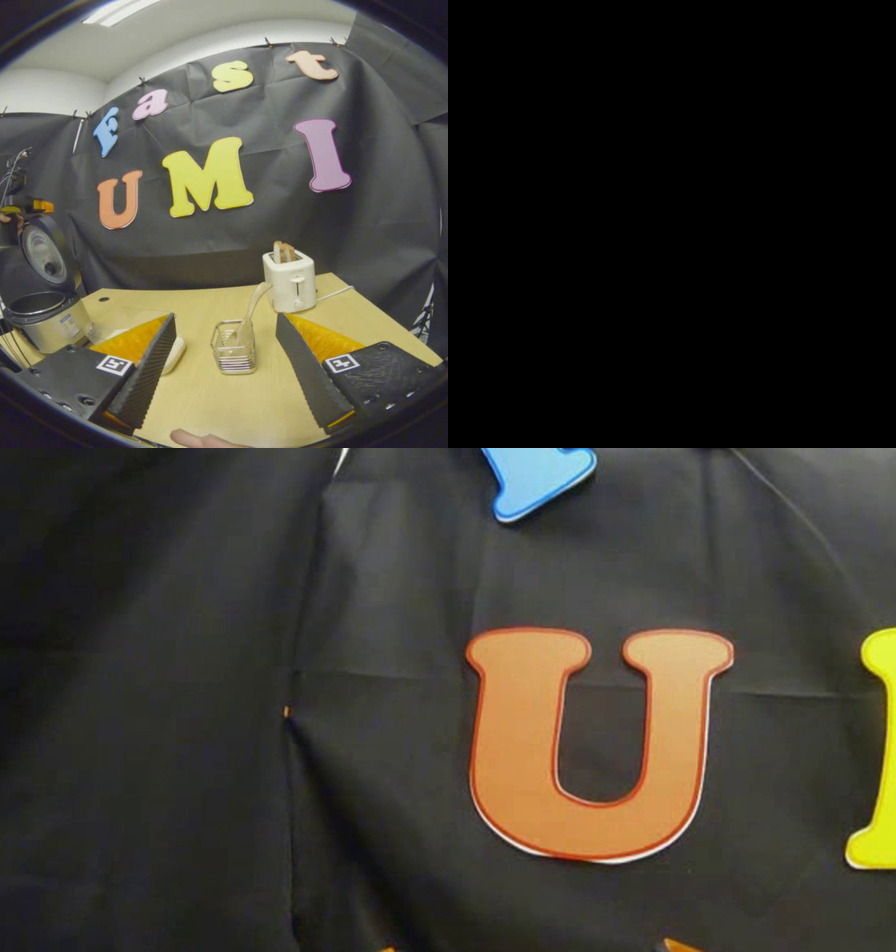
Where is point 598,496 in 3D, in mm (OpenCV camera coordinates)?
(178, -295, 582)

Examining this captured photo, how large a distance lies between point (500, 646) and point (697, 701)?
0.241 m

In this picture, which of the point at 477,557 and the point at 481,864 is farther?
the point at 477,557

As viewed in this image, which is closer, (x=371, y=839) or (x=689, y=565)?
(x=689, y=565)

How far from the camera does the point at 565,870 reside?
1.685ft

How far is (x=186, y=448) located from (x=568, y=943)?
2.942 feet

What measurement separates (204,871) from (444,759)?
0.388 meters

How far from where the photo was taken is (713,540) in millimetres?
496

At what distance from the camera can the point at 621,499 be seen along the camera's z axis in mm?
565

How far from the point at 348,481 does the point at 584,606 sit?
0.474m

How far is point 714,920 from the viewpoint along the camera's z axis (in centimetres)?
42.5

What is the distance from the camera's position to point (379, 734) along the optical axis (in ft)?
2.127

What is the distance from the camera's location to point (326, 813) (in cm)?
68.0

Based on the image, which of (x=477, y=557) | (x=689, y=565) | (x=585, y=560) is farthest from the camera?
(x=477, y=557)

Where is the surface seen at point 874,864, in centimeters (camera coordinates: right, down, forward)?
(41.1, 18.0, 35.2)

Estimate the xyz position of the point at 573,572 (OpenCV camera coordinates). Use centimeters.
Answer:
(14.5, -17.6, 58.9)

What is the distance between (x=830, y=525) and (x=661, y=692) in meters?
0.294

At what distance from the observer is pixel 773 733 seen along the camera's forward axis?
0.436 metres

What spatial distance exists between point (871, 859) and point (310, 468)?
0.970 meters

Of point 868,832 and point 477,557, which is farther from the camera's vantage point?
point 477,557

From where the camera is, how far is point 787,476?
441 mm

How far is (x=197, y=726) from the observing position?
643mm

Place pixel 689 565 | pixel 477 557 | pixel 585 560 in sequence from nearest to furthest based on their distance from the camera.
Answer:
pixel 689 565, pixel 585 560, pixel 477 557
